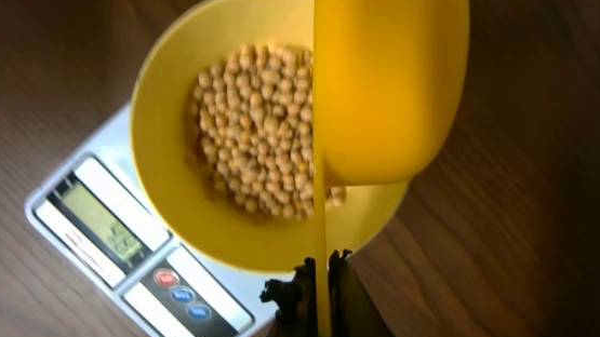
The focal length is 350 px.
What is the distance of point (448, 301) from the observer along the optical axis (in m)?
0.247

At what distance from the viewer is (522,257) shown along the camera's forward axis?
246 mm

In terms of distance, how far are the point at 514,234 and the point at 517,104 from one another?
92mm

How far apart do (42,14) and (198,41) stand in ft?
0.427

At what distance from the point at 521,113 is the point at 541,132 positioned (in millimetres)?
20

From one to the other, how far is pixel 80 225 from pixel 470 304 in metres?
0.265

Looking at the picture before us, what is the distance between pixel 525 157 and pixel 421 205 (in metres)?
0.082

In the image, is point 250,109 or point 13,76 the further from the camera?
point 13,76

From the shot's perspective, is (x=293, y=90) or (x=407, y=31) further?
(x=293, y=90)

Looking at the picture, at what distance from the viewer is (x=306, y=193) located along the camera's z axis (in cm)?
18.5

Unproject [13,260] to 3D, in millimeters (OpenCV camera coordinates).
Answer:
(-183, 59, 231)

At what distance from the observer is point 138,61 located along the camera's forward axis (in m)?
0.218

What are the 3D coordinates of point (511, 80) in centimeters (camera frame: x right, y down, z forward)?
(14.3, -6.0, 22.9)

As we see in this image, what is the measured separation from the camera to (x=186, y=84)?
16.5 cm

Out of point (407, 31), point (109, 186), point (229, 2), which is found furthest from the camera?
point (109, 186)

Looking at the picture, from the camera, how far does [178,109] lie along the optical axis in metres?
0.166

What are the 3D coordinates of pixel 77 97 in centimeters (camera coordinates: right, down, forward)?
(-13.7, -4.4, 21.9)

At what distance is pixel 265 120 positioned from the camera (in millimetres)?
175

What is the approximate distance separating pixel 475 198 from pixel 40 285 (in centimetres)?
29.5

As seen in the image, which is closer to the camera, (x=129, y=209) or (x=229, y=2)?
(x=229, y=2)

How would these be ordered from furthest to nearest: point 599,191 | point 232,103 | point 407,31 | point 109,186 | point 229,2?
point 599,191 → point 109,186 → point 232,103 → point 229,2 → point 407,31

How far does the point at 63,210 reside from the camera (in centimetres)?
21.1

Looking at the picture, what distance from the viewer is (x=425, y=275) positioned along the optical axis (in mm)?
244
